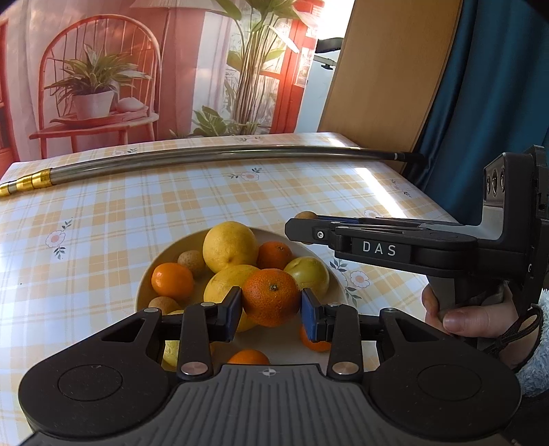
Q1. Which has the lower depth value, the surface at (441,301) or the surface at (250,153)?
[A] the surface at (441,301) [B] the surface at (250,153)
A1. [A] the surface at (441,301)

Q2. For the surface at (463,352) and the surface at (170,26), whose distance to the camera is larger?
[A] the surface at (463,352) [B] the surface at (170,26)
A2. [B] the surface at (170,26)

Q3. Estimate the real-world distance between the surface at (250,153) and the surface at (342,119).
[A] 79.4 centimeters [B] 43.8 centimeters
A3. [B] 43.8 centimeters

Q4. does the camera sit more than 80 centimeters from the surface at (378,169)
[A] No [B] Yes
A4. [A] No

